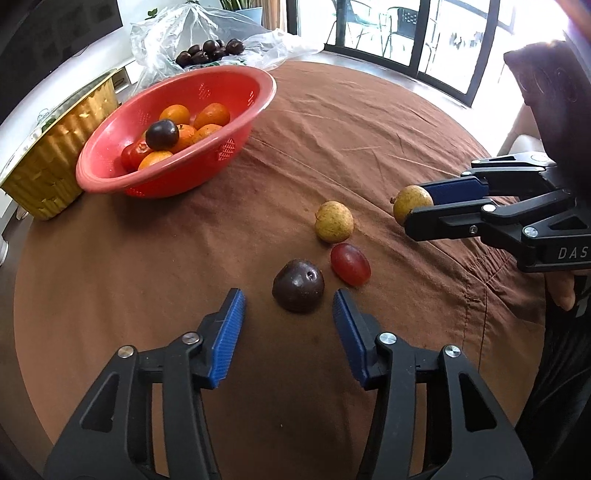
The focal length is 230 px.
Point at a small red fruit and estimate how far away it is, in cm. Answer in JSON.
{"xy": [349, 264], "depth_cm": 12.6}
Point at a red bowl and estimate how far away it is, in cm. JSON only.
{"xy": [245, 89], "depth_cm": 19.3}
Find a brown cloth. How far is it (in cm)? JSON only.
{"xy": [118, 270], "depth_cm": 14.0}
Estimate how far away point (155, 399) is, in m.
0.095
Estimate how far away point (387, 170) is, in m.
0.182
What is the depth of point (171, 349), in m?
0.066
